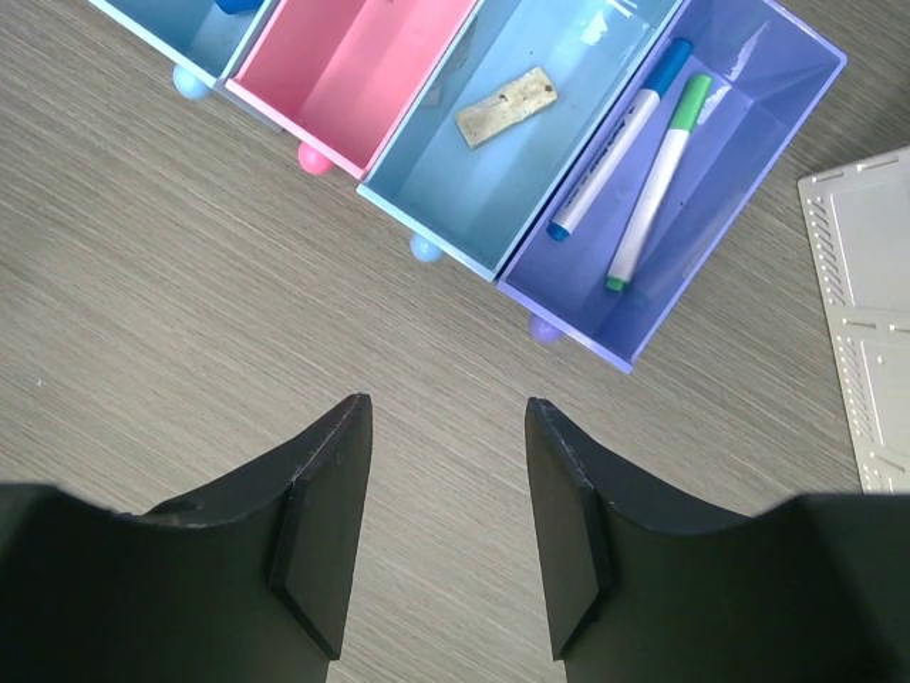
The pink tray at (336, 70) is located twenty-four centimetres from the end effector's fingertips.
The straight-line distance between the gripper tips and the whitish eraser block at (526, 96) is twenty-one centimetres.
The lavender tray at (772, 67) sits twenty-five centimetres from the gripper's fingertips.
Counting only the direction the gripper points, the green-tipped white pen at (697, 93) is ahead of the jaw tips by twenty-one centimetres.
